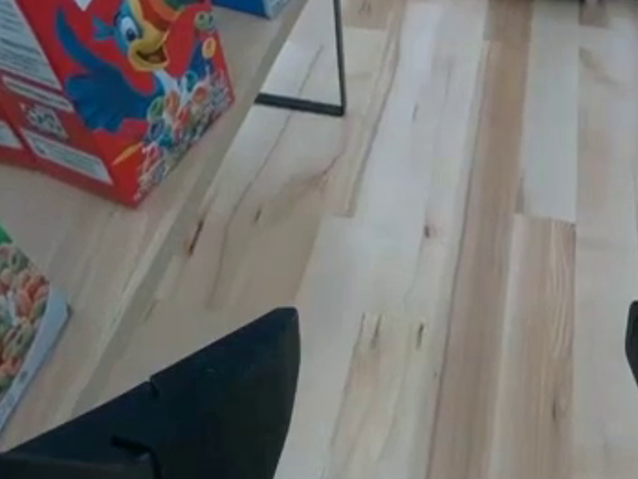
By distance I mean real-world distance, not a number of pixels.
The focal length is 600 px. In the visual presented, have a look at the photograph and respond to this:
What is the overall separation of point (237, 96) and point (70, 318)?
0.407 feet

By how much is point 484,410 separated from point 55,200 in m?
0.244

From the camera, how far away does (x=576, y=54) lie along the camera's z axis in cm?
51.0

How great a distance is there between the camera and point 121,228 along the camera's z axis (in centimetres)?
24.2

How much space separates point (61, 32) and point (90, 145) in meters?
0.044

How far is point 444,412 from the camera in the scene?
1.105 ft

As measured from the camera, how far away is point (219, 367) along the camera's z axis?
0.268 ft

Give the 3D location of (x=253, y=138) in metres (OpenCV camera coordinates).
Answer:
(-0.049, -0.079, 0.479)

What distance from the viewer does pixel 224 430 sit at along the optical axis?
3.05 inches

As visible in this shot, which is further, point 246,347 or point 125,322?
point 125,322

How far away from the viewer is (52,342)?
213 mm

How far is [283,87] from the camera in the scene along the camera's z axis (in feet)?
1.678

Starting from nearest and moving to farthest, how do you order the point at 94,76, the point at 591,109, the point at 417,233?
the point at 94,76 < the point at 417,233 < the point at 591,109

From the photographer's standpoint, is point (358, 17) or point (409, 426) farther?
point (358, 17)

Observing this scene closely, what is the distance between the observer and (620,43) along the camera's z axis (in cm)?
51.5

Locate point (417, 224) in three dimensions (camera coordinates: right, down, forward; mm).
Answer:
(70, -10, 416)

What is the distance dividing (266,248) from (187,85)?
18.4 centimetres

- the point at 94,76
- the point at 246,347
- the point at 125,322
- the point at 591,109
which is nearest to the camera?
the point at 246,347

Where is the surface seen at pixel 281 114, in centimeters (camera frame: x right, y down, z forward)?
(-2.9, -10.2, 49.2)

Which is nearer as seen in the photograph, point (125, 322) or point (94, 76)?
point (94, 76)

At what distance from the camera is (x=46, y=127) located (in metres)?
0.222

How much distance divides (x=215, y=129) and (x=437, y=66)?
30.2cm
